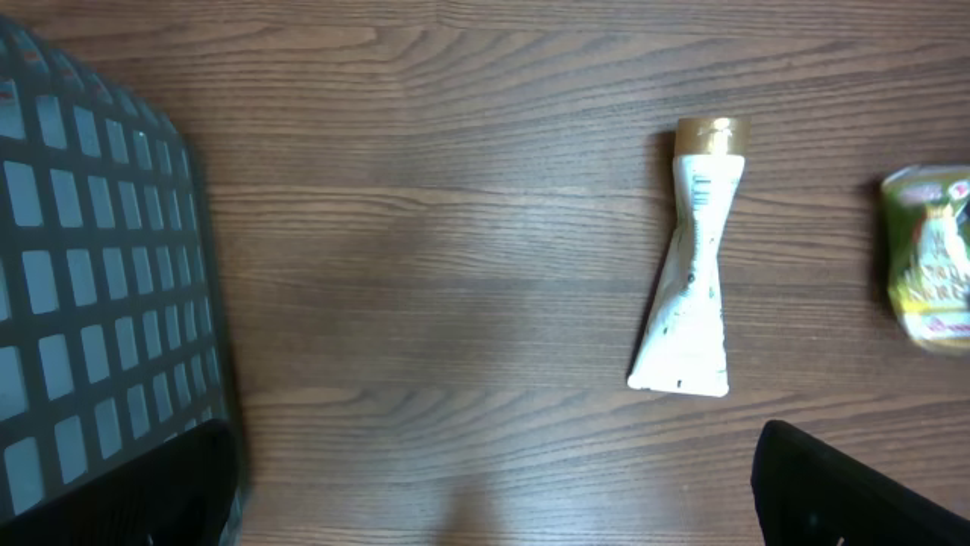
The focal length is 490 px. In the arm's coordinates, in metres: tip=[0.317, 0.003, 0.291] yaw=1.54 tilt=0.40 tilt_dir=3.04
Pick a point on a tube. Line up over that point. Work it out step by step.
Tube: at (682, 363)
Where the gripper would land: (475, 295)
Gap right in the picture ≈ 0.159 m
Gap up in the picture ≈ -0.048 m
Picture right, in the arm's axes = (cos(yaw), sin(yaw)) = (cos(1.54), sin(1.54)) = (0.031, 1.000)
Picture up, in the arm's axes = (-sin(yaw), cos(yaw)) = (-1.000, 0.031)
Move = gap right × picture right + gap up × picture up = 0.159 × (0.031, 1.000) + (-0.048) × (-1.000, 0.031) = (0.053, 0.158) m
Goal = tip + move = (0.317, 0.003) + (0.053, 0.158) = (0.370, 0.161) m
Distance to move = √(0.053² + 0.158²) = 0.167 m
Lined up already (within 0.02 m)? 0.167 ≥ 0.02, so no
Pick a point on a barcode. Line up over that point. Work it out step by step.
Barcode: at (702, 182)
Where the gripper would land: (475, 295)
Gap right in the picture ≈ 0.154 m
Gap up in the picture ≈ 0.085 m
Picture right, in the arm's axes = (cos(yaw), sin(yaw)) = (cos(1.54), sin(1.54)) = (0.031, 1.000)
Picture up, in the arm's axes = (-sin(yaw), cos(yaw)) = (-1.000, 0.031)
Move = gap right × picture right + gap up × picture up = 0.154 × (0.031, 1.000) + 0.085 × (-1.000, 0.031) = (-0.080, 0.157) m
Goal = tip + move = (0.317, 0.003) + (-0.080, 0.157) = (0.237, 0.160) m
Distance to move = √((-0.080)² + 0.157²) = 0.176 m
Lined up already (within 0.02 m)? 0.176 ≥ 0.02, so no
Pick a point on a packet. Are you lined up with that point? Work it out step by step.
Packet: at (928, 190)
Where the gripper would land: (475, 295)
Gap right in the picture ≈ 0.335 m
Gap up in the picture ≈ 0.083 m
Picture right, in the arm's axes = (cos(yaw), sin(yaw)) = (cos(1.54), sin(1.54)) = (0.031, 1.000)
Picture up, in the arm's axes = (-sin(yaw), cos(yaw)) = (-1.000, 0.031)
Move = gap right × picture right + gap up × picture up = 0.335 × (0.031, 1.000) + 0.083 × (-1.000, 0.031) = (-0.073, 0.338) m
Goal = tip + move = (0.317, 0.003) + (-0.073, 0.338) = (0.244, 0.341) m
Distance to move = √((-0.073)² + 0.338²) = 0.346 m
Lined up (within 0.02 m)? 0.346 ≥ 0.02, so no
